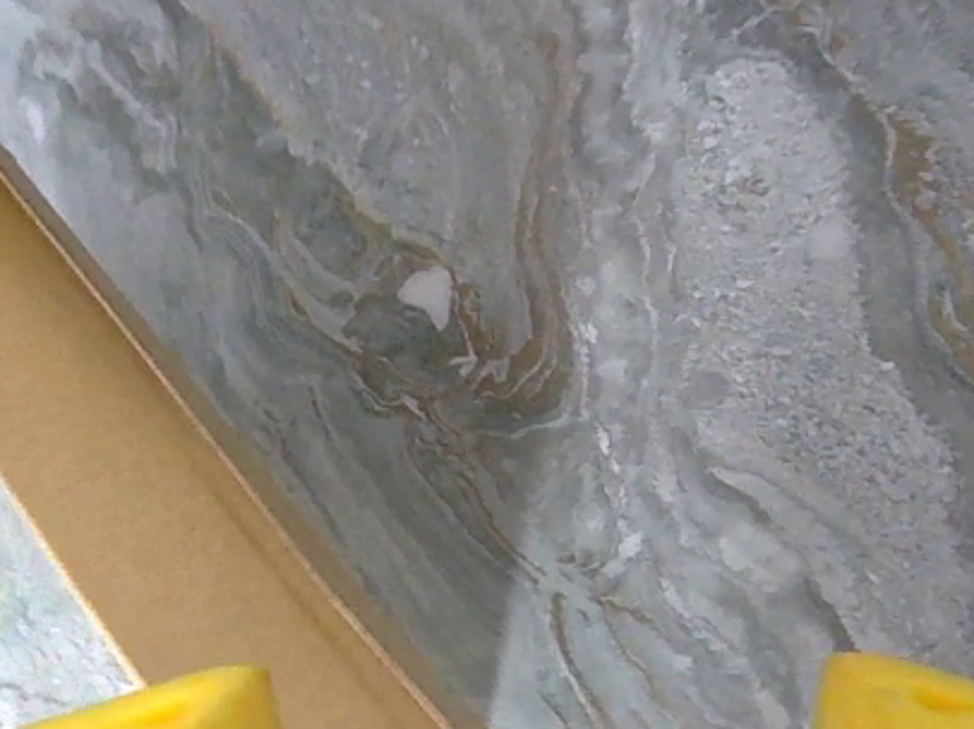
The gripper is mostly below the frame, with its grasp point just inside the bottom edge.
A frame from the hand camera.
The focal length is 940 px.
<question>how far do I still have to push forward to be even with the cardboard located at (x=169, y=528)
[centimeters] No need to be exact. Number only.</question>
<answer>9</answer>
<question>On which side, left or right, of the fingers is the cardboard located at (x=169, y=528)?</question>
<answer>left</answer>
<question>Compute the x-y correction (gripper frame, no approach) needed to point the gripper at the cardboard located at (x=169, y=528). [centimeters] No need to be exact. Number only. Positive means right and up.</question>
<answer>[-7, -4]</answer>
